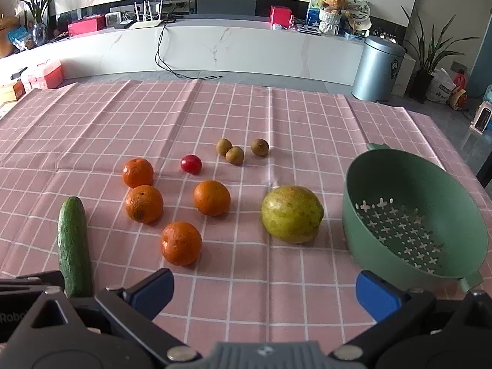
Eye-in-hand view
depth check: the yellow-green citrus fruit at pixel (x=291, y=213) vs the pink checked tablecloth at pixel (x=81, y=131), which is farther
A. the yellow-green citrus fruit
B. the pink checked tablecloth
B.
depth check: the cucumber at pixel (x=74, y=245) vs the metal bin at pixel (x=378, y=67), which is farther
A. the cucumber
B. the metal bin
B.
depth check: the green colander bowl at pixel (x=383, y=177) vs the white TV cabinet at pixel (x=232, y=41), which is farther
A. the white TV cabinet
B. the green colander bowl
A.
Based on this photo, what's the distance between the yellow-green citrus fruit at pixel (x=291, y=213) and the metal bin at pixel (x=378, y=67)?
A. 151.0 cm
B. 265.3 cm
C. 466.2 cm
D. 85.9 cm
A.
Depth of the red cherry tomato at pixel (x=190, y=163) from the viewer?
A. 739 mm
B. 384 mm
B.
